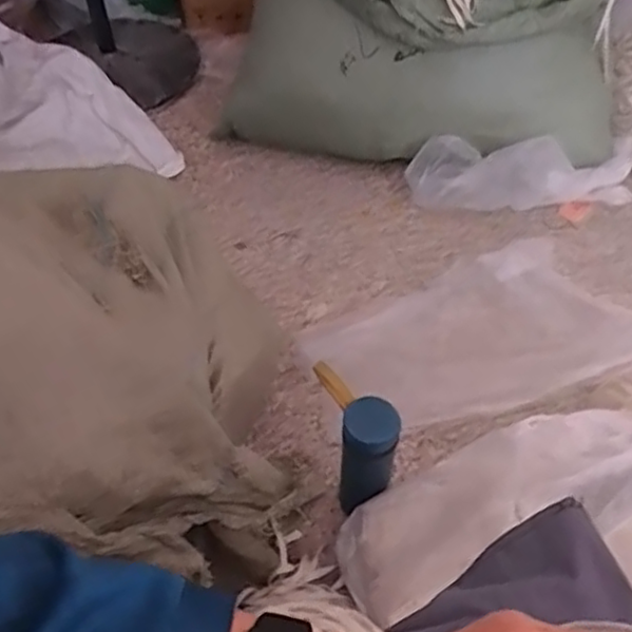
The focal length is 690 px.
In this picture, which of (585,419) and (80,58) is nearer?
(585,419)

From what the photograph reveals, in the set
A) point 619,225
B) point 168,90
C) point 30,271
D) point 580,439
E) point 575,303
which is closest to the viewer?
point 30,271

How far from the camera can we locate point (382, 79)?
3.766ft

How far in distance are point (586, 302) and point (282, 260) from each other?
19.10 inches

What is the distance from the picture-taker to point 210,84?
139.7 centimetres

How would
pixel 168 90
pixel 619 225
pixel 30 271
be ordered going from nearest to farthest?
pixel 30 271
pixel 619 225
pixel 168 90

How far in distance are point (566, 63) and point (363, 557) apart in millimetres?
833

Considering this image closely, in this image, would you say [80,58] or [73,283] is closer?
[73,283]

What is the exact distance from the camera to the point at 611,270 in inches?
45.35

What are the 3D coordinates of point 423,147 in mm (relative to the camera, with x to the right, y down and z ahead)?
(183, -288, 1195)

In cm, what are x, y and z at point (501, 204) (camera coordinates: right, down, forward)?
(31.6, -19.1, 119.6)

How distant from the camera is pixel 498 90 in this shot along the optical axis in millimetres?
1129

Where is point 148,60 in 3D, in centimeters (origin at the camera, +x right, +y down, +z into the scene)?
(-34.1, -51.8, 140.7)

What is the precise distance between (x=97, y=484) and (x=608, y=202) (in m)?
1.019

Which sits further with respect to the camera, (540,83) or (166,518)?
(540,83)

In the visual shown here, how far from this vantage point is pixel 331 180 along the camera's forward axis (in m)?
1.281

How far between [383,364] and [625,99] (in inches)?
25.47

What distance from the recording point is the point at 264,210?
123.8cm

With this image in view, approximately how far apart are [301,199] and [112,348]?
2.273 feet

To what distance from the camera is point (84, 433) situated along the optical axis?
58.3 centimetres

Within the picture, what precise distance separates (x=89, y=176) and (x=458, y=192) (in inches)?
25.46

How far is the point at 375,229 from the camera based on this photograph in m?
1.232

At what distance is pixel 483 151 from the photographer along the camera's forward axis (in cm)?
121.5
